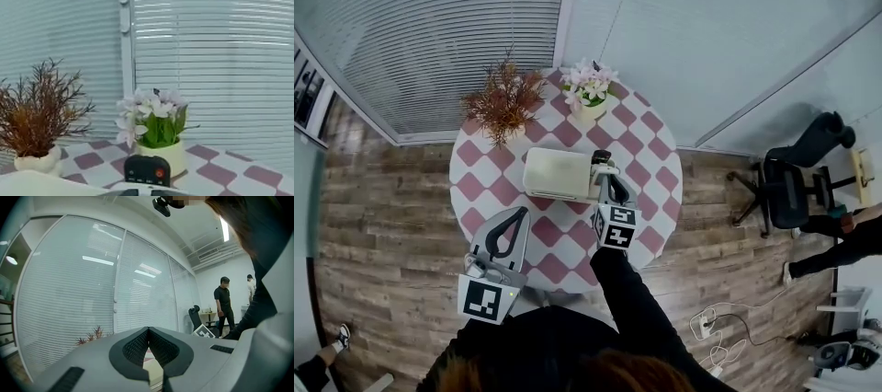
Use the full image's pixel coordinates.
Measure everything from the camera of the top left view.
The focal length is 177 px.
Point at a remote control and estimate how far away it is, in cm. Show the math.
Location: (147, 171)
Edges: (124, 167), (170, 172)
Apparent size = sqrt((170 - 124)^2 + (172 - 167)^2) = 46 px
True size ≈ 4.5 cm
Depth = focal length * true size / apparent size = 177 * 4.5 / 46 = 17.3 cm
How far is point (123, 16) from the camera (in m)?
0.584
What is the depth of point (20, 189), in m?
0.211
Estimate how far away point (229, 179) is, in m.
0.352
